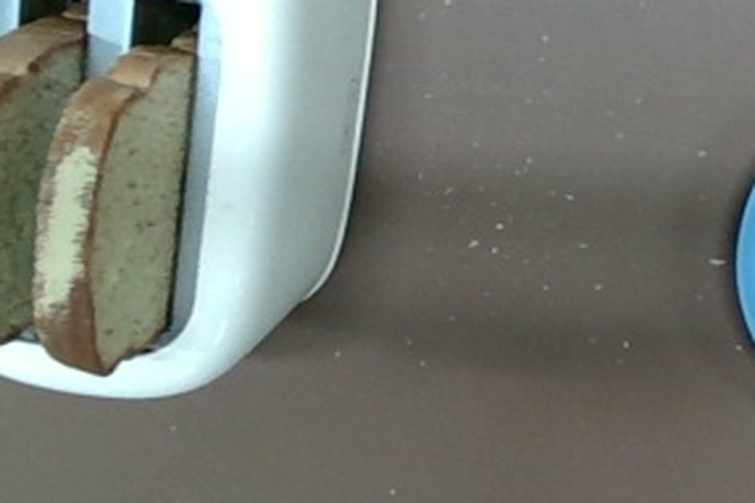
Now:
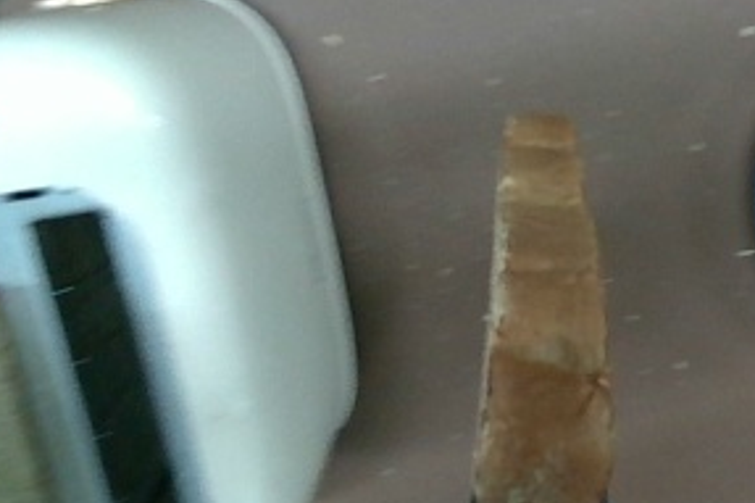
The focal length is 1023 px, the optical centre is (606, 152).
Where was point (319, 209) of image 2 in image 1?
[361, 96]
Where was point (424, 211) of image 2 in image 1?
[448, 131]
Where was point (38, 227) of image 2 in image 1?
out of view
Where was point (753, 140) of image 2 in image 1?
[751, 163]
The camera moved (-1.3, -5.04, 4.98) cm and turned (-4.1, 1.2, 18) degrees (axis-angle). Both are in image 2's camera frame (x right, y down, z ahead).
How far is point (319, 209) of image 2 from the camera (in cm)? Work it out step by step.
Same point in image 1: (361, 96)
Lens distortion: small
Corrected for the turn = (361, 96) rotated by (4.1, -1.2, -18) degrees = (321, 106)
Parallax in y = 106 - 209 = -103 px
Pixels from centre = 106 - 152 = -46 px
Depth = (focal length × move down - pixels from centre × move ahead) / parallax = (1023 × (-5.04) - (-46) × 4.98) / (-103) = (-5155.92 - (-229.08)) / (-103) = -4926.84 / (-103) = 47.8 cm
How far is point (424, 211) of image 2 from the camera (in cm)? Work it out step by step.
Same point in image 1: (448, 131)
Lens distortion: small
Corrected for the turn = (448, 131) rotated by (4.1, -1.2, -18) degrees = (416, 112)
Parallax in y = 112 - 211 = -99 px
Pixels from centre = 112 - 152 = -40 px
Depth = (focal length × move down - pixels from centre × move ahead) / parallax = (1023 × (-5.04) - (-40) × 4.98) / (-99) = (-5155.92 - (-199.2)) / (-99) = -4956.72 / (-99) = 50.1 cm
